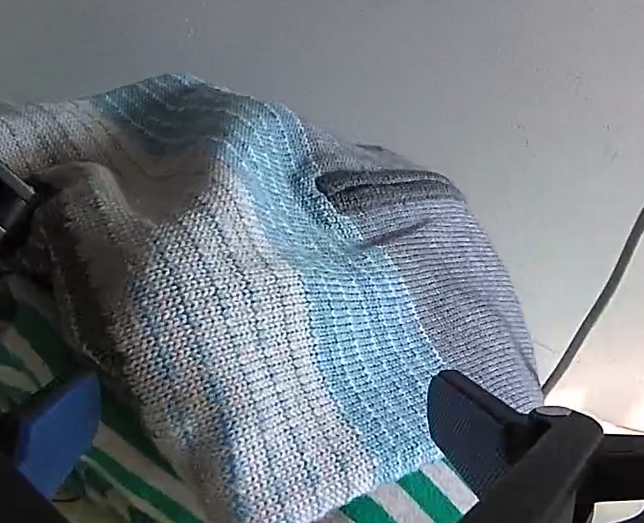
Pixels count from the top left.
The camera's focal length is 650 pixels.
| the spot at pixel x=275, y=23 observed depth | 44.9 centimetres |
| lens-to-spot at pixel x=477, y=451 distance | 11.6 centimetres |
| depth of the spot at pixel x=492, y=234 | 52.4 centimetres |
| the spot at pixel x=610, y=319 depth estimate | 55.7 centimetres |
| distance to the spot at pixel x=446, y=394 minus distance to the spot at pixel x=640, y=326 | -42.8 centimetres |
